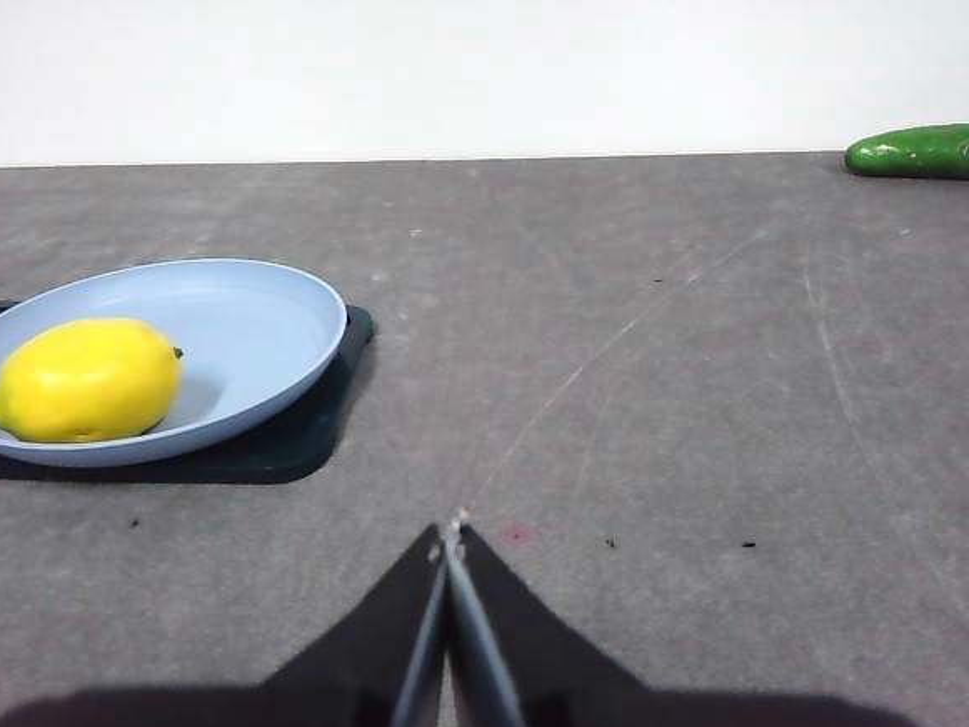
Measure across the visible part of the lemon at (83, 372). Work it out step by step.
Actual size ≈ 5.4 cm
Opposite edges: (83, 319), (83, 441)
Apparent size = 441 - 319 = 122 px
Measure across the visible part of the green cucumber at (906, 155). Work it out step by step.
Actual size ≈ 3.8 cm
Opposite edges: (906, 129), (906, 175)
Apparent size = 175 - 129 = 46 px
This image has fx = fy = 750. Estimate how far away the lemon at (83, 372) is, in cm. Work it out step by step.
Distance from the camera = focal length · actual size / apparent size = 750 · 5.4 / 122 = 33.2 cm
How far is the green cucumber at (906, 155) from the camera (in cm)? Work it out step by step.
Distance from the camera = focal length · actual size / apparent size = 750 · 3.8 / 46 = 62.0 cm
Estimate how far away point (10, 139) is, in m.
0.76
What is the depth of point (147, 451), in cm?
31.1
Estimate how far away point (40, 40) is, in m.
0.70
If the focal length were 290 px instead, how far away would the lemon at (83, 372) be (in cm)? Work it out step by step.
Distance from the camera = focal length · actual size / apparent size = 290 · 5.4 / 122 = 12.8 cm
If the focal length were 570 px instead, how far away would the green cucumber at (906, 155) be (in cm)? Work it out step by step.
Distance from the camera = focal length · actual size / apparent size = 570 · 3.8 / 46 = 47.1 cm
